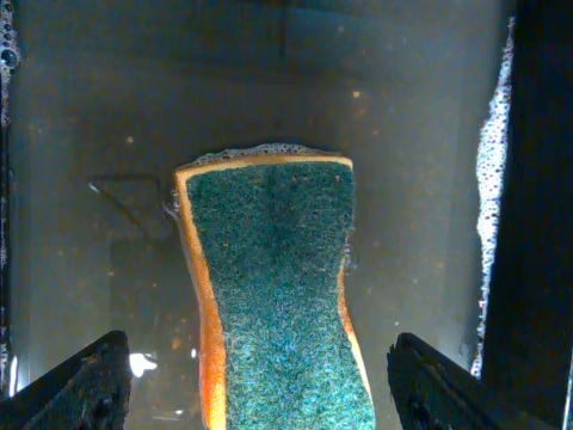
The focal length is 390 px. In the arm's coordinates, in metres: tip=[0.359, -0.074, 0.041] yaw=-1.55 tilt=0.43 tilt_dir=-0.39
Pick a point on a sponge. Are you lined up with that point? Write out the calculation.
Sponge: pixel (264, 197)
Going straight down, the gripper lands at: (244, 324)
Gap right in the image ≈ 0.005 m
Gap up in the image ≈ 0.038 m
Image right, in the arm's axes = (cos(yaw), sin(yaw)) = (cos(-1.55), sin(-1.55)) = (0.021, -1.000)
Image up, in the arm's axes = (-sin(yaw), cos(yaw)) = (1.000, 0.021)
Move = gap right * image right + gap up * image up = 0.005 * (0.021, -1.000) + 0.038 * (1.000, 0.021) = (0.038, -0.004) m
Goal = tip + move = (0.359, -0.074) + (0.038, -0.004) = (0.397, -0.078) m
Distance to move = sqrt(0.038^2 + (-0.004)^2) = 0.038 m
Lined up (within 0.02 m)? 0.038 >= 0.02, so no
